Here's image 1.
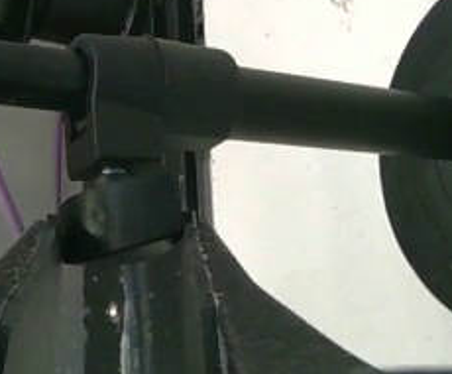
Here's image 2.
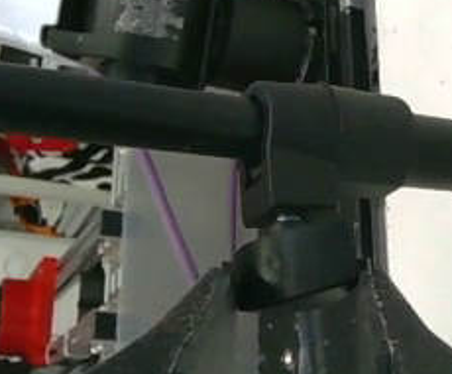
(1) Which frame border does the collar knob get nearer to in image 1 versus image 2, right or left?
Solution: left
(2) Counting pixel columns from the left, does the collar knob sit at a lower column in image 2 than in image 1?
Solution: no
